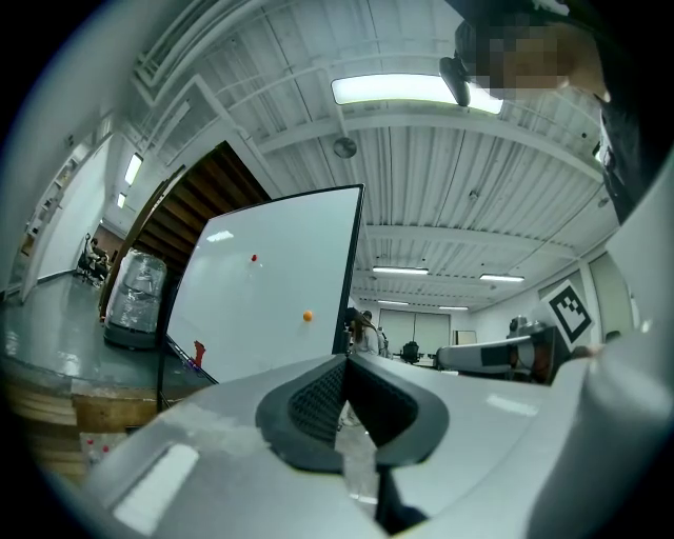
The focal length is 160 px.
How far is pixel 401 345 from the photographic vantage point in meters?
4.671

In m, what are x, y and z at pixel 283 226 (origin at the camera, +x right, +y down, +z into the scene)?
(-0.235, -0.187, 0.636)

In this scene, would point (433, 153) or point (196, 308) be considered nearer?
point (196, 308)

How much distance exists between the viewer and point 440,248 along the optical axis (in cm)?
272.1

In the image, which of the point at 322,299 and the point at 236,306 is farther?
the point at 236,306

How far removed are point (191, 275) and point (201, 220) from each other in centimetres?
191.1

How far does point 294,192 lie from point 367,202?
1055mm

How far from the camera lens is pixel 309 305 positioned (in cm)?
46.1

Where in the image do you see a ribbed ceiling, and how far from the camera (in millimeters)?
(420, 168), 1478 millimeters

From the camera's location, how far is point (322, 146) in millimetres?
1450

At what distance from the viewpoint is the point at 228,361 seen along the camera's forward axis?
1.535 ft

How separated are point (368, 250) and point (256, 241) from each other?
98.55 inches

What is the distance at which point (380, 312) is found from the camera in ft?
16.845

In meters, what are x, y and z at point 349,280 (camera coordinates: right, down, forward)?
(0.027, 0.027, 0.458)

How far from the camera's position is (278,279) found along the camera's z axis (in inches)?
21.04

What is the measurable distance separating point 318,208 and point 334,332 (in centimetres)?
46.7

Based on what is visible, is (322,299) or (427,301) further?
(427,301)

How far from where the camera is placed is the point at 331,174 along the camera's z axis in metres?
1.778
